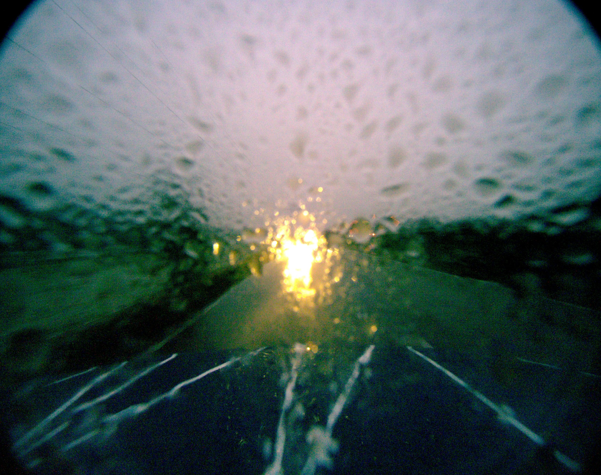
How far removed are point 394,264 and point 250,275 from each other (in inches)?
315

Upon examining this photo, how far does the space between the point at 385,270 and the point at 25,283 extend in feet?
127

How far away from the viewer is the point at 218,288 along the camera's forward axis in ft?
23.5

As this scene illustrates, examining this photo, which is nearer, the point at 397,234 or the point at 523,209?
the point at 523,209

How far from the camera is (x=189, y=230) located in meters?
11.6

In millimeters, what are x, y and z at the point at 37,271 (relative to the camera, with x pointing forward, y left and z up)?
(32617, 40845, -4804)

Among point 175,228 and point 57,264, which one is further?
point 57,264

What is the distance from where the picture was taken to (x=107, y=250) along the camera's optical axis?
245 feet

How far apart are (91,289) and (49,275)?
1593 centimetres

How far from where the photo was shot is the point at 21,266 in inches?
1489

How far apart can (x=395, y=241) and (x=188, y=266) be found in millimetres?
36239

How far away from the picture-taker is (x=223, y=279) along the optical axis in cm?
858

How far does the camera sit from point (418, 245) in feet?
98.8

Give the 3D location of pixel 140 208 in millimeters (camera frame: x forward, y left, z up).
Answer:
(8623, 6580, 1288)

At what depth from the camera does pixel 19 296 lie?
18.6 m

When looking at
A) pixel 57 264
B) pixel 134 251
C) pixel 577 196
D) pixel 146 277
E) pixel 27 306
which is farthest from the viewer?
pixel 134 251

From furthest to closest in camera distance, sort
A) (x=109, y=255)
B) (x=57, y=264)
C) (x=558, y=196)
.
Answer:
(x=109, y=255)
(x=57, y=264)
(x=558, y=196)

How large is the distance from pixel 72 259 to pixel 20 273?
61.9 ft

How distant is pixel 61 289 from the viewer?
21.1 m

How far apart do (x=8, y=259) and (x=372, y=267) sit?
258ft

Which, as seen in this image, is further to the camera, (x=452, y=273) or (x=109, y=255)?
(x=109, y=255)

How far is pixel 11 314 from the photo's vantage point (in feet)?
47.1

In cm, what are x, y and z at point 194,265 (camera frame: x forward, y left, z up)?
(1151, 586, -142)
